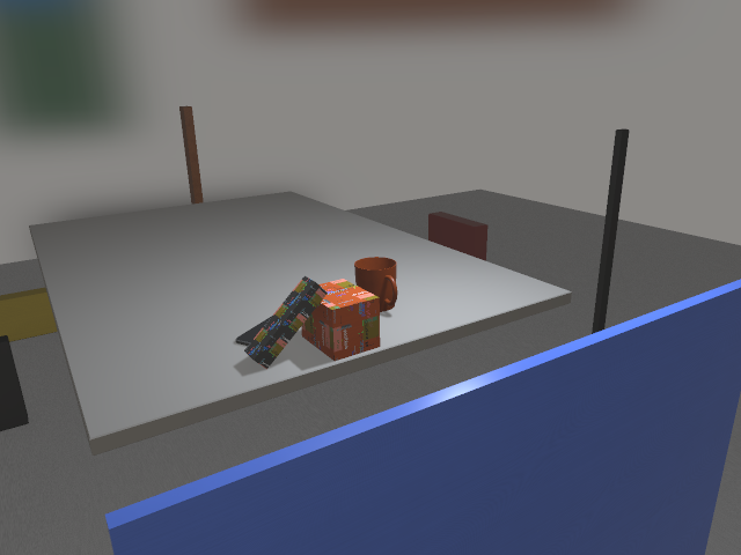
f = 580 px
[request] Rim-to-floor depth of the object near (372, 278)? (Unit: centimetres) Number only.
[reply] 9
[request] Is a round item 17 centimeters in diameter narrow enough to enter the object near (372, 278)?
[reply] nope
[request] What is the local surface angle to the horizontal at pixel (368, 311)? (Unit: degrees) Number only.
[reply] 90
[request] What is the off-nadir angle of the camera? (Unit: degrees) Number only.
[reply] 71
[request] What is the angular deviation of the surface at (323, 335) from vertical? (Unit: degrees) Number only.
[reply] 0
